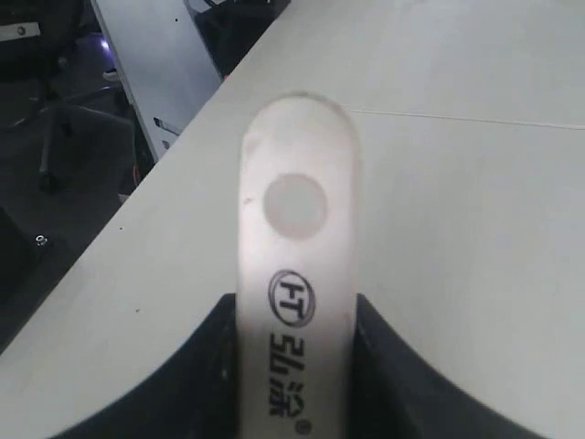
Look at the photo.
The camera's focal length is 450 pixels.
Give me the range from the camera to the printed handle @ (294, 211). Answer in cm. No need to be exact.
9cm.
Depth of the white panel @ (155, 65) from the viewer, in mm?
About 1214mm.
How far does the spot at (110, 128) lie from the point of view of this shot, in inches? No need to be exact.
Maybe 79in.
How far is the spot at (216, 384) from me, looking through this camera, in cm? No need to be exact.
Close to 8cm.
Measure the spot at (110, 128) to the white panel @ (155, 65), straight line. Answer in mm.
Close to 916mm.
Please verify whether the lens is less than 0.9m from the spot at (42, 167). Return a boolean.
false
